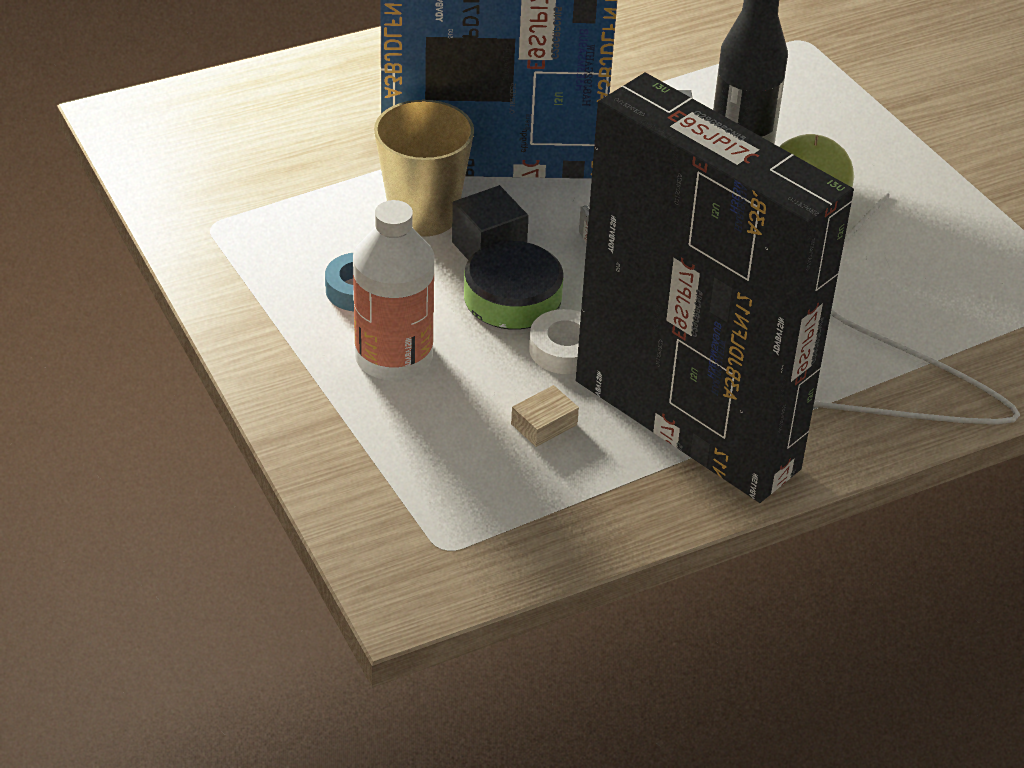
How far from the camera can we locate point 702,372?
165.5 centimetres

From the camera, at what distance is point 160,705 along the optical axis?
230.1 centimetres

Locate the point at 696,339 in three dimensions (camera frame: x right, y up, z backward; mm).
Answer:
(142, 34, -1640)

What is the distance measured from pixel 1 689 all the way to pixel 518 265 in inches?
33.52

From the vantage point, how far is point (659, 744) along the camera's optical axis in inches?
90.08

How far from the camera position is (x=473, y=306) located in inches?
71.82

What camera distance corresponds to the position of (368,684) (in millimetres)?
2332

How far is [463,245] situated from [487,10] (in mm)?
206

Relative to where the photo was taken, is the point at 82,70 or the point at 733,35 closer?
the point at 733,35

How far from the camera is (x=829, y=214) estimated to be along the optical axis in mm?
1509

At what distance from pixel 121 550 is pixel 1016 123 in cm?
111.1

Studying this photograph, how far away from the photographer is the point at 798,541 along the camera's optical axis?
2.510 meters

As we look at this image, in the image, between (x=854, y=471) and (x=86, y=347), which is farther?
(x=86, y=347)

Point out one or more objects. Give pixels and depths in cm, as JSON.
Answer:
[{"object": "block", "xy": [487, 220], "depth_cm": 185.4}]

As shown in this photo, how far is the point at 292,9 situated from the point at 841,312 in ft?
5.355

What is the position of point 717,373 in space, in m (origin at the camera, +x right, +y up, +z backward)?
(0.158, 0.008, -1.643)

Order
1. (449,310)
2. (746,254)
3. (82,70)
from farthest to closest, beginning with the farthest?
(82,70)
(449,310)
(746,254)

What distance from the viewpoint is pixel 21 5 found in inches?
128.19
